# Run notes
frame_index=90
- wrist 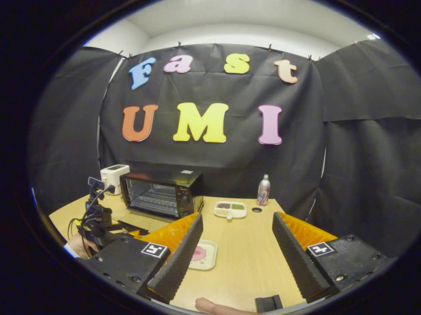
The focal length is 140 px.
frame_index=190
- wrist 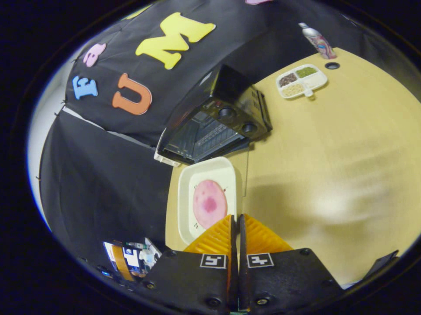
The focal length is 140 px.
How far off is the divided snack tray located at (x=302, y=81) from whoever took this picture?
Approximately 28.7 centimetres

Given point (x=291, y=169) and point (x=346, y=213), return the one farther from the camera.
Point (x=291, y=169)

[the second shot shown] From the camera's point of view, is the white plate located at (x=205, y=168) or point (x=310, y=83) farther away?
Point (x=310, y=83)

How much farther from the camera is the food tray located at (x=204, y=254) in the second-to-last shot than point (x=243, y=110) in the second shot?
6.3 centimetres

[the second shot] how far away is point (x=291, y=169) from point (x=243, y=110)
Approximately 17.8 centimetres

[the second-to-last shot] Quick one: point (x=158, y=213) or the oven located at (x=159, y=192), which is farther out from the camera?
The oven located at (x=159, y=192)

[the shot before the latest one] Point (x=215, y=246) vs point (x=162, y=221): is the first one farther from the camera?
No

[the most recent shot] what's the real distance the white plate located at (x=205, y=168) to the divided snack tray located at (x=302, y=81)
Approximately 38.9 centimetres

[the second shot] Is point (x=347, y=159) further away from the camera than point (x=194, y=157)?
No

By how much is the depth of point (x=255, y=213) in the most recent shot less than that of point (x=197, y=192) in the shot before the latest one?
31.6 centimetres

